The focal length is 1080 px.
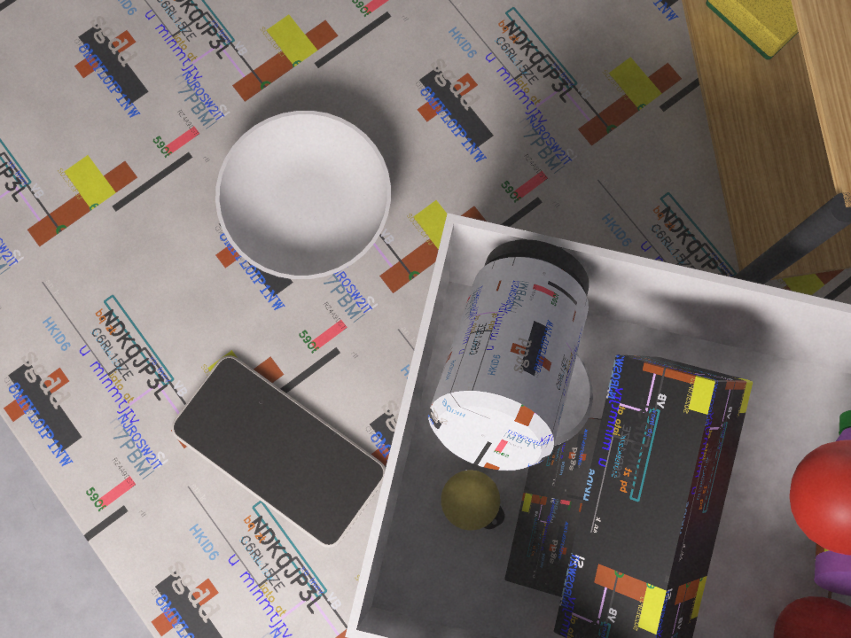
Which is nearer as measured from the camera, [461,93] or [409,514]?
[409,514]

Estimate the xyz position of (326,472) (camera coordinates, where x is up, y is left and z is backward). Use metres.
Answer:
(-0.114, 0.073, -0.798)

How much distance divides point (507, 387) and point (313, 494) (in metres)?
0.261

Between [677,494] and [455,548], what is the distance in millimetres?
209

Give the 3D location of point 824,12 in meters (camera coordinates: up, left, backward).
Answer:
(0.184, -0.240, -0.647)

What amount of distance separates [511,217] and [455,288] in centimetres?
7.2

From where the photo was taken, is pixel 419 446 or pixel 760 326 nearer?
pixel 760 326

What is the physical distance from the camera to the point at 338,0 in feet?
2.872

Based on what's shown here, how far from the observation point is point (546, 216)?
0.842 meters

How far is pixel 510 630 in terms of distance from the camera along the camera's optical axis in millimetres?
782

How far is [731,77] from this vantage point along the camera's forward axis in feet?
2.798

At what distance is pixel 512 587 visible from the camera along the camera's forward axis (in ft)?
2.584

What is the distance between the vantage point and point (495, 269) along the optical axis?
64.9cm

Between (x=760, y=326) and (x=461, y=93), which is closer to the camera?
(x=760, y=326)

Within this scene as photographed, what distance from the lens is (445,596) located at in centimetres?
78.7

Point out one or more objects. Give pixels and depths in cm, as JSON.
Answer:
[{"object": "jar", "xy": [512, 357], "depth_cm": 59.9}, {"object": "bowl", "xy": [303, 195], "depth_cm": 84.1}]

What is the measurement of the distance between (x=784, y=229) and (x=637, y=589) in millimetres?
328

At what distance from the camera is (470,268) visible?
2.529 ft
